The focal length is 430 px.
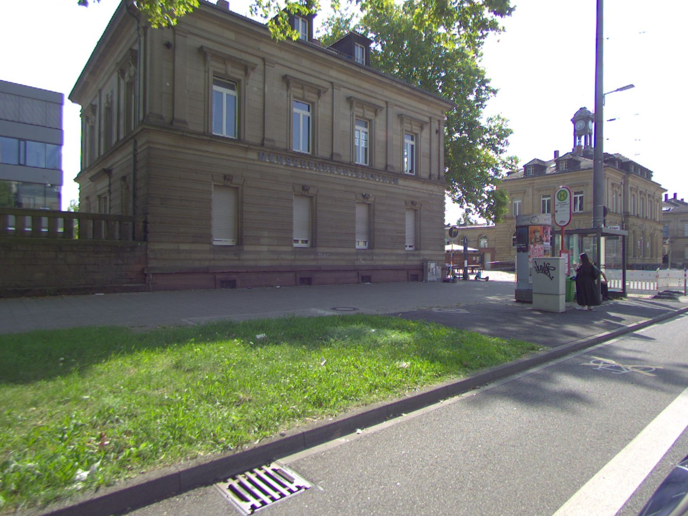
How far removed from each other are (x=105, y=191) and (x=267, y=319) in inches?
553

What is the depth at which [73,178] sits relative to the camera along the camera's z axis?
23428 mm

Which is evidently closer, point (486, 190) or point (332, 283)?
point (332, 283)

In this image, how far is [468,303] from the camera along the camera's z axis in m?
13.1

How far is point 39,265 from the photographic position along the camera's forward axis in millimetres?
12036

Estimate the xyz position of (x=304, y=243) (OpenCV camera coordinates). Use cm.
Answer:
(-167, -61, 1829)

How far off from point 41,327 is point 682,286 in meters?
25.1

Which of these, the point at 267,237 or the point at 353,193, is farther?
the point at 353,193

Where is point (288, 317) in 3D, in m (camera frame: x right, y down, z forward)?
(-1.12, 1.15, 8.63)

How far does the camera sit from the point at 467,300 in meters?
13.7

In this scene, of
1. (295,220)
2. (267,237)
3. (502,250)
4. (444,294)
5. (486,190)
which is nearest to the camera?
(444,294)

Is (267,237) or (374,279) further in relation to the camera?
(374,279)

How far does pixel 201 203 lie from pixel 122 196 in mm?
3803

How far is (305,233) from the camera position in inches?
718

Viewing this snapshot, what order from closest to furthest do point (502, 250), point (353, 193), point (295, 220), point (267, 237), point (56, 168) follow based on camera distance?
point (267, 237), point (295, 220), point (353, 193), point (56, 168), point (502, 250)

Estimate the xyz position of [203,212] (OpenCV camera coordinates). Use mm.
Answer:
(-4939, -1556, 15084)

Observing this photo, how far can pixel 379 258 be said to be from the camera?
20722 millimetres

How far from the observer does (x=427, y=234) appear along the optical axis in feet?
75.4

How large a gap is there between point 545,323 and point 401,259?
12554mm

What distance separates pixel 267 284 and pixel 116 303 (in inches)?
252

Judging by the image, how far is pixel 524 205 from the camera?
1918 inches

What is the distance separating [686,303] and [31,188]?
1910 inches

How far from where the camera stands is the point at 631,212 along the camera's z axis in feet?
147
